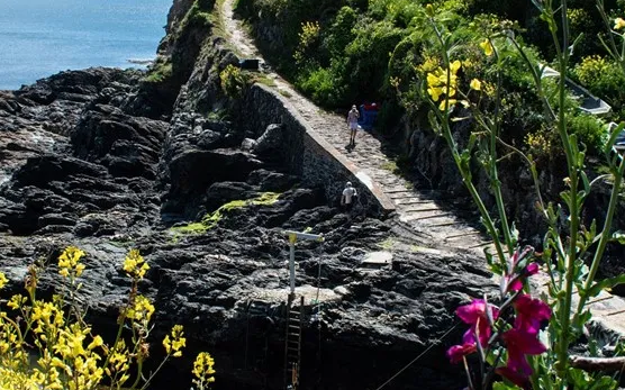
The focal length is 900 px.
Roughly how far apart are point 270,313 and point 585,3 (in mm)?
11791

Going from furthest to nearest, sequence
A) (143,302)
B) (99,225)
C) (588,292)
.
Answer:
(99,225)
(143,302)
(588,292)

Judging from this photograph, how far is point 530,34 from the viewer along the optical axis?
22.1 meters

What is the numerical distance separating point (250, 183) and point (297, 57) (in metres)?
6.67

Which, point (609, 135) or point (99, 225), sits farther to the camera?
point (99, 225)

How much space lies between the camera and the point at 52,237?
22.6 metres

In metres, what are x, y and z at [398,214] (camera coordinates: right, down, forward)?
(1.76, 0.39, 18.96)

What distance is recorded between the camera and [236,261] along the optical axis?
60.2ft

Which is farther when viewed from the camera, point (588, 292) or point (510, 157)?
point (510, 157)

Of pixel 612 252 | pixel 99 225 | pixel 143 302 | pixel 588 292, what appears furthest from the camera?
pixel 99 225

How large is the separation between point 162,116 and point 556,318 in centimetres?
3316

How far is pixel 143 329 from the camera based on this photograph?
165 inches

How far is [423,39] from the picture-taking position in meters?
22.6

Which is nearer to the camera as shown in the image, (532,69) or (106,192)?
(532,69)

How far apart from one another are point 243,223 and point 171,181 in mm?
4786

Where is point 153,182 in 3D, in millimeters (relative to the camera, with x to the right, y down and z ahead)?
(-4832, -372, 27153)

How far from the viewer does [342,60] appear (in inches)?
1044

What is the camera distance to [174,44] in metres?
39.0

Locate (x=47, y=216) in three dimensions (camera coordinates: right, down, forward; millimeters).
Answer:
(-7107, 584, 23763)

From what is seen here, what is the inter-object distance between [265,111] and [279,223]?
21.3 ft

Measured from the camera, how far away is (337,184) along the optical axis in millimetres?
21255

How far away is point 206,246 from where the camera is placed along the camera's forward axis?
64.1ft

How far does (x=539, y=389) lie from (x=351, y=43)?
24.1 metres
